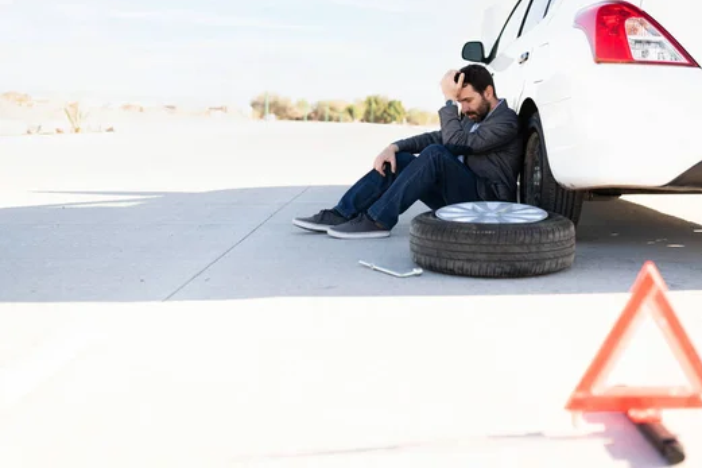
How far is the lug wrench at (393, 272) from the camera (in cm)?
468.8
